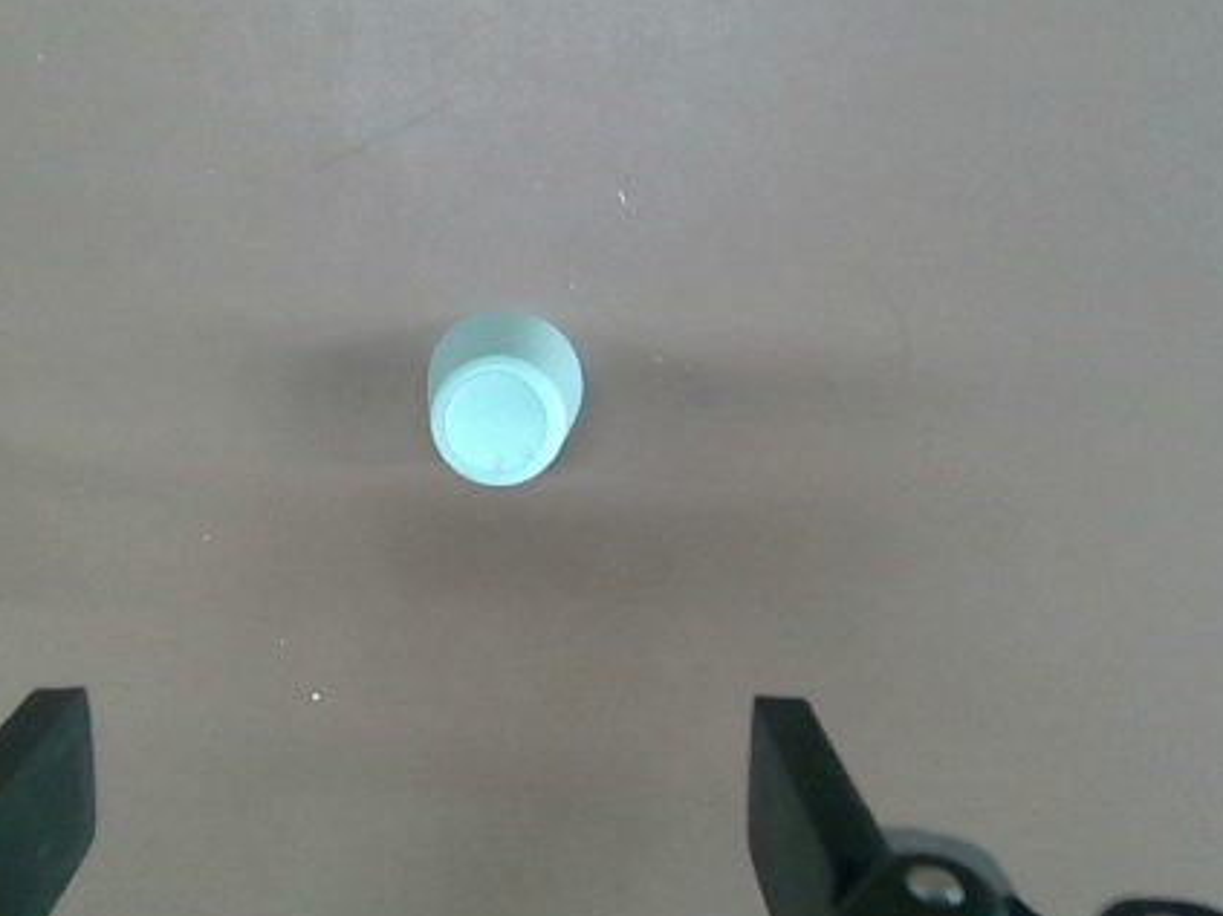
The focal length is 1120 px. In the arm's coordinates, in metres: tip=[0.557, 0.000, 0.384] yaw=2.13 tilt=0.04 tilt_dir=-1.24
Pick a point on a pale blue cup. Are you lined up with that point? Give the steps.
Pale blue cup: at (504, 368)
Where the gripper would land: (506, 382)
Gap right in the picture ≈ -0.001 m
Gap up in the picture ≈ 0.006 m
Picture right, in the arm's axes = (cos(yaw), sin(yaw)) = (cos(2.13), sin(2.13)) = (-0.531, 0.848)
Picture up, in the arm's axes = (-sin(yaw), cos(yaw)) = (-0.848, -0.531)
Move = gap right × picture right + gap up × picture up = -0.001 × (-0.531, 0.848) + 0.006 × (-0.848, -0.531) = (-0.005, -0.004) m
Goal = tip + move = (0.557, 0.000) + (-0.005, -0.004) = (0.552, -0.004) m
Distance to move = √((-0.005)² + (-0.004)²) = 0.006 m
Lined up (within 0.02 m)? 0.006 < 0.02, so yes
